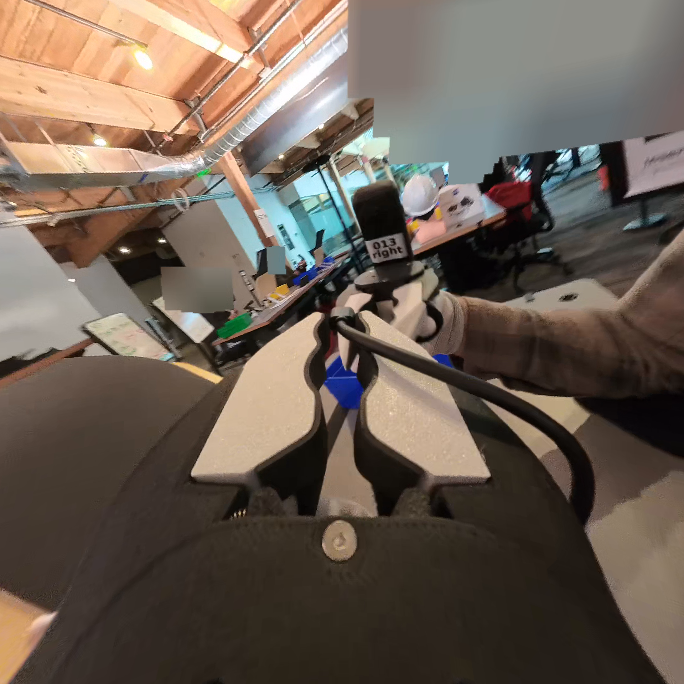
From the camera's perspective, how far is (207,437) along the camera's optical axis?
0.232ft

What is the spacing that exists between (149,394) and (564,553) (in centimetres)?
49.4

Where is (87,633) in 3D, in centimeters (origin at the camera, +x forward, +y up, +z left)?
(4.0, -4.0, 3.5)

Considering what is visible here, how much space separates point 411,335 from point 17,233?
17.716 ft

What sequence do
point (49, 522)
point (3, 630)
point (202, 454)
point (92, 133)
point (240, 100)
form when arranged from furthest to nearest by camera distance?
point (240, 100)
point (92, 133)
point (49, 522)
point (3, 630)
point (202, 454)

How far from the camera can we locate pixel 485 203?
6.937 feet

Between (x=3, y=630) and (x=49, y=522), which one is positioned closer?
(x=3, y=630)

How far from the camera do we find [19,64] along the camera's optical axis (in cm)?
237.5

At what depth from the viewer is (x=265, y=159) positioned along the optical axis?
4325 mm

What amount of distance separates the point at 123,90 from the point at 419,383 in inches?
187.23

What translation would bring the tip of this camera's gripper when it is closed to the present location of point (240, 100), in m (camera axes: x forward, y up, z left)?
(3.666, 3.197, 1.350)

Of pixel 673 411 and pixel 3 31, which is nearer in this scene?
pixel 673 411

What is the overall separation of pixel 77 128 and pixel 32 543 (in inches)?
197.38

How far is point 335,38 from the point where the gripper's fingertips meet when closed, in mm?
4163

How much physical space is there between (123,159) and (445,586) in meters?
4.439

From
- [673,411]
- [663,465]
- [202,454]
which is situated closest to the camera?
[202,454]

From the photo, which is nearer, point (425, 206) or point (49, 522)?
point (49, 522)

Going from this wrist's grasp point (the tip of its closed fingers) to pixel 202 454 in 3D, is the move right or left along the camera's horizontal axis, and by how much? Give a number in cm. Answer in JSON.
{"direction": "left", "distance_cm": 3.3}

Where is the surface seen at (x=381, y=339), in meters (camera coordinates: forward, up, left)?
(0.107, 0.001, -0.015)

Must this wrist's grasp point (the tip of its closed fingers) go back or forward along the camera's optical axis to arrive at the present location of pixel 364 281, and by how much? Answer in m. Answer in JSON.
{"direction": "forward", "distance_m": 0.150}

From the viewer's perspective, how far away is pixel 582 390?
367 millimetres

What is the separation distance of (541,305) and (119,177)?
421.8 centimetres

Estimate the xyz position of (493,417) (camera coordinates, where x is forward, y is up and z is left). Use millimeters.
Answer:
(76, -20, -40)

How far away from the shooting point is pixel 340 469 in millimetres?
529

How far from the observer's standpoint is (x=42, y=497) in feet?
0.935

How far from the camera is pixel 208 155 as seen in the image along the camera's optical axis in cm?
390.0

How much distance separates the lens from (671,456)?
1.038 feet
